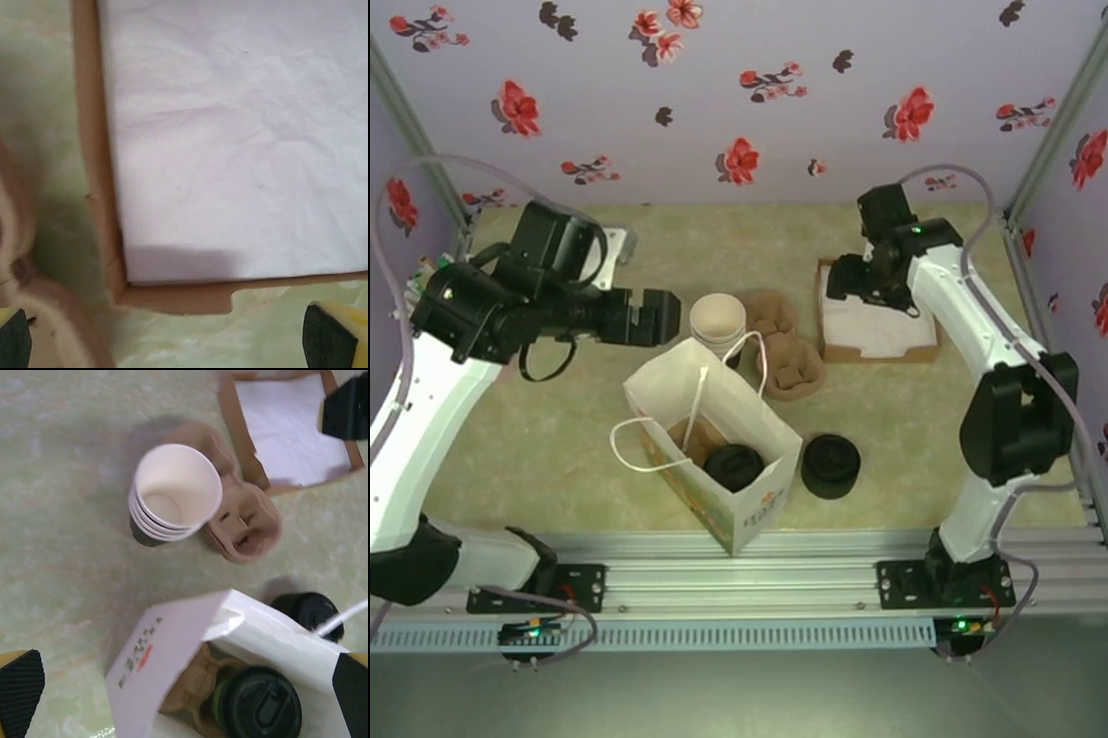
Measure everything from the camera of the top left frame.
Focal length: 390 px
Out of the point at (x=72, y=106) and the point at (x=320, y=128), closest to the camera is the point at (x=320, y=128).
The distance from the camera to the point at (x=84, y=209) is 26 centimetres.
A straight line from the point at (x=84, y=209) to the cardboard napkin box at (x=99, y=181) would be 5 centimetres long.
